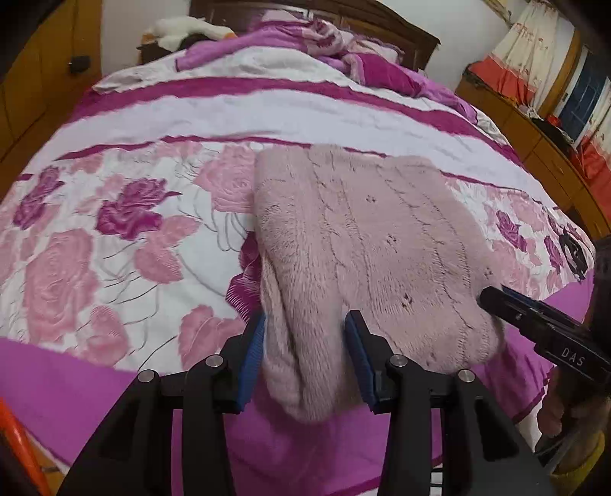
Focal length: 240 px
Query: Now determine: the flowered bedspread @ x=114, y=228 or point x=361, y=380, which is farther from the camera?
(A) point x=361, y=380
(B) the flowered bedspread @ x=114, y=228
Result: (B) the flowered bedspread @ x=114, y=228
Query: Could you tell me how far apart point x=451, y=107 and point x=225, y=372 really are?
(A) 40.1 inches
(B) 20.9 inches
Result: (A) 40.1 inches
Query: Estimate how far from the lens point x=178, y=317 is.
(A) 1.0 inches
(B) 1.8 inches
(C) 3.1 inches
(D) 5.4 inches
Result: (D) 5.4 inches
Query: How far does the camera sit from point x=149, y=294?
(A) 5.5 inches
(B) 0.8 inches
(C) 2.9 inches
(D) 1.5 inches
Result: (A) 5.5 inches
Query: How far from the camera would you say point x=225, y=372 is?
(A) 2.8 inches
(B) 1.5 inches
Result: (A) 2.8 inches
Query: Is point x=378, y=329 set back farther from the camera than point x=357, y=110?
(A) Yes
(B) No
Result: (B) No
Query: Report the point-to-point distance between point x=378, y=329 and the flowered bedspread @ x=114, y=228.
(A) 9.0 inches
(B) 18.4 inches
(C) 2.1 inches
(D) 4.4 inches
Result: (A) 9.0 inches
